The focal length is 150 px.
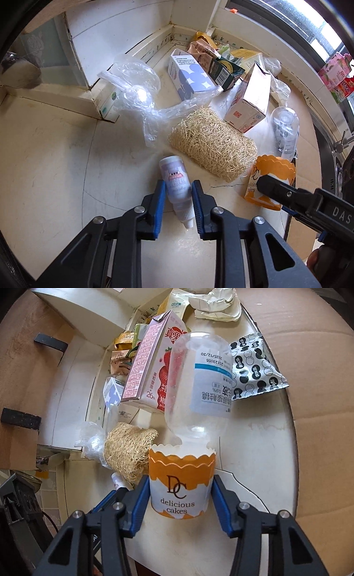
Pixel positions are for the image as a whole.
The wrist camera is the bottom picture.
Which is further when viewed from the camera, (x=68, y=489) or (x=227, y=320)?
(x=68, y=489)

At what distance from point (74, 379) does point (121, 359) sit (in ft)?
0.415

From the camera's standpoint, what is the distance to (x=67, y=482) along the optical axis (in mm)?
482

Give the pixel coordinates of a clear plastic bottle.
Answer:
[199,381]

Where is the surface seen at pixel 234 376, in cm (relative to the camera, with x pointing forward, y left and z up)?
(11.5, -5.1, 5.0)

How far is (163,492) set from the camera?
91mm

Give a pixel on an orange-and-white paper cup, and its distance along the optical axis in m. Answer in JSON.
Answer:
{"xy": [182, 480], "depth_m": 0.086}

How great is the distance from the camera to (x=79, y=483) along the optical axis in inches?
14.02

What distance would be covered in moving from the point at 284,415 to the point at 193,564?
0.604 ft

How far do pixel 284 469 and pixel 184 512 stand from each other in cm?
8.7

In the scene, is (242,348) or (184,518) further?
(242,348)

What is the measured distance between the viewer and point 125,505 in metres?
0.076

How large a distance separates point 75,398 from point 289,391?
0.340m

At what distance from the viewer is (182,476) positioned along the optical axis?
0.282 ft

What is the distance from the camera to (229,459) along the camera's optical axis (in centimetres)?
12.1

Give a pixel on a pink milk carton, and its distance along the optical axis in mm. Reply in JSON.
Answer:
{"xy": [149, 363], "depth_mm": 132}

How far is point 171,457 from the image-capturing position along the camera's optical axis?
8.6 cm

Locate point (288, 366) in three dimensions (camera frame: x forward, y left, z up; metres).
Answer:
(0.090, -0.100, 0.061)

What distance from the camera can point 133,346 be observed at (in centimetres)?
22.4

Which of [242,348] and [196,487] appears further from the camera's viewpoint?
[242,348]
